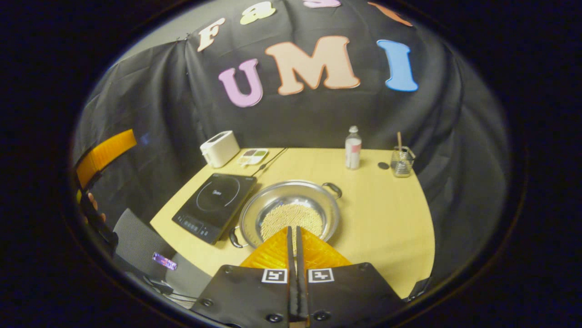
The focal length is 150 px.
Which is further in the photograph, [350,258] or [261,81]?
[261,81]

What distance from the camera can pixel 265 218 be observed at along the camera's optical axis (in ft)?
1.45

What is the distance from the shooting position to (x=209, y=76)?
0.60m

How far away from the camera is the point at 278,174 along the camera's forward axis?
0.65 metres

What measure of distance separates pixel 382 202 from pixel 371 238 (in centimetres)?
15.1

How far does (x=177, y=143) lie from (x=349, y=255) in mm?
1188

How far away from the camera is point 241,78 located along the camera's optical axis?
23.23 inches

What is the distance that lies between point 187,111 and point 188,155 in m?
0.37

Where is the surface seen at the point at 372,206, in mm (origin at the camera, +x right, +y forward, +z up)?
(257, 397, -137)

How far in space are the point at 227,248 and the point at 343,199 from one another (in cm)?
41.4

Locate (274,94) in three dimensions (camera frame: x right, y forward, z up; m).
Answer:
(-0.080, 0.618, 0.400)

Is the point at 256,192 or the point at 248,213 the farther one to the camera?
the point at 256,192

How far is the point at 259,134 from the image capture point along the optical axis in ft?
2.70

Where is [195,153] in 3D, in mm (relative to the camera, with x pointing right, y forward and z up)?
(-698, 892, 119)

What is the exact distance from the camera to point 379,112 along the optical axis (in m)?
0.52

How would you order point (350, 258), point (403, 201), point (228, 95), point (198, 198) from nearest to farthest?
point (350, 258) < point (403, 201) < point (198, 198) < point (228, 95)

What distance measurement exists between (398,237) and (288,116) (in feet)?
2.37

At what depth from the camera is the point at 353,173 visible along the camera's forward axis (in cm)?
55.6

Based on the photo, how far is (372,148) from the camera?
65.6cm

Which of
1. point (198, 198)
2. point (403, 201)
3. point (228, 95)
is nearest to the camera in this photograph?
point (403, 201)

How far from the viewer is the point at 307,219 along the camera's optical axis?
1.346 ft

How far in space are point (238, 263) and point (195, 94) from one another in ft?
3.55

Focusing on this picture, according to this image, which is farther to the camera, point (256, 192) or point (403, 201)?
point (256, 192)
